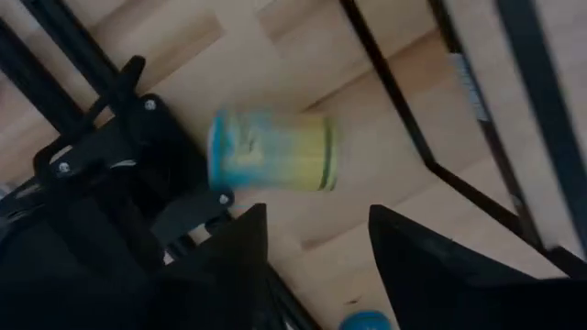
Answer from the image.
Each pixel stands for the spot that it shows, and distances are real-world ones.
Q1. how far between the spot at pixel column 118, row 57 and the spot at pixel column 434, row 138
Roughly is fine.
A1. 31cm

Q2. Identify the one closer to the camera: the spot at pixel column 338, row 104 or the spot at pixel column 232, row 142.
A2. the spot at pixel column 232, row 142

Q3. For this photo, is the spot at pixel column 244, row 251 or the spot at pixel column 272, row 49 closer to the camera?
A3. the spot at pixel column 244, row 251

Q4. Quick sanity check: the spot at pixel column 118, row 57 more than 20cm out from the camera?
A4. yep

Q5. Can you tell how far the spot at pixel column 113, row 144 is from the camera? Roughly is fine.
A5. 27cm

